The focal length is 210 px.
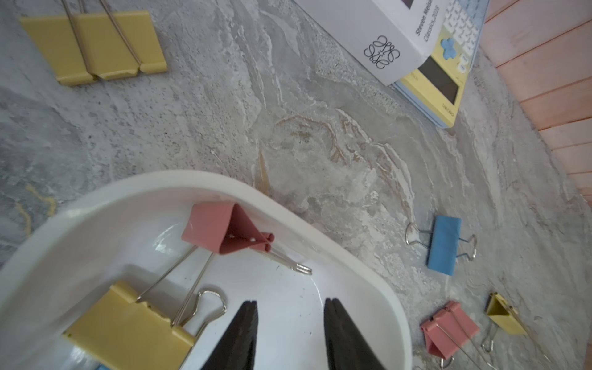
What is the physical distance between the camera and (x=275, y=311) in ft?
0.461

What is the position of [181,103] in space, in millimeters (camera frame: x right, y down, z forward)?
(-66, -48, 125)

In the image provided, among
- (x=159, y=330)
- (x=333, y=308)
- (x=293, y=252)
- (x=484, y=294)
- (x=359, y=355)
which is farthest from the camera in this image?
(x=484, y=294)

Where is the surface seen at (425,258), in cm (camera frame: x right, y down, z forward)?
(12.8, 6.2, 19.8)

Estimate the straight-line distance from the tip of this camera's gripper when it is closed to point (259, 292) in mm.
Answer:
48

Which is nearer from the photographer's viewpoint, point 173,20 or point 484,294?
point 173,20

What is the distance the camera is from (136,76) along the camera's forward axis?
117 millimetres

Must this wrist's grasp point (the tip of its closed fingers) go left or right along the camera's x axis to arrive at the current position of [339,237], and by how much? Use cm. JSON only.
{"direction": "right", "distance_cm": 3.9}

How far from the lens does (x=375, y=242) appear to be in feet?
0.579

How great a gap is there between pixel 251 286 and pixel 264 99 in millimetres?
117

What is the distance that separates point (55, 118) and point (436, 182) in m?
0.284

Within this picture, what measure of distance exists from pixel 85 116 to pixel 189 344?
0.412ft

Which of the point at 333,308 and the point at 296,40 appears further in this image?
the point at 296,40

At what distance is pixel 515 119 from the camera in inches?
10.34

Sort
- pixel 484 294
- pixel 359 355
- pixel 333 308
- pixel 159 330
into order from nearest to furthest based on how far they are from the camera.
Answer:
1. pixel 359 355
2. pixel 333 308
3. pixel 159 330
4. pixel 484 294

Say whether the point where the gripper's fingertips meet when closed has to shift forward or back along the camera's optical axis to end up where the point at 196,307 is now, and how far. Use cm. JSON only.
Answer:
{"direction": "forward", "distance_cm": 2.8}

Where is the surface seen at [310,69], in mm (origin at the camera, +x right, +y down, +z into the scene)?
(15, -85, 156)

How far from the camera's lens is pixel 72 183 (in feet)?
0.348

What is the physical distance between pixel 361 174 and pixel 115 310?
0.174 metres

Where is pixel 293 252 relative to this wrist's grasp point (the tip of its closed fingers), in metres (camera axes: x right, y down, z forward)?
(0.002, -0.008, 0.052)

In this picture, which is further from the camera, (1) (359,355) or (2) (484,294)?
(2) (484,294)

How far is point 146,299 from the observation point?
114 mm

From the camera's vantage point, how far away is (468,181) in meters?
0.224

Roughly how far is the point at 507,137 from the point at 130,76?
0.381 meters

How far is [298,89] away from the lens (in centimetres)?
15.3

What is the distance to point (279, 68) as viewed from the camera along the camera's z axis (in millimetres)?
148

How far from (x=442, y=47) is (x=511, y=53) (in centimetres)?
16.6
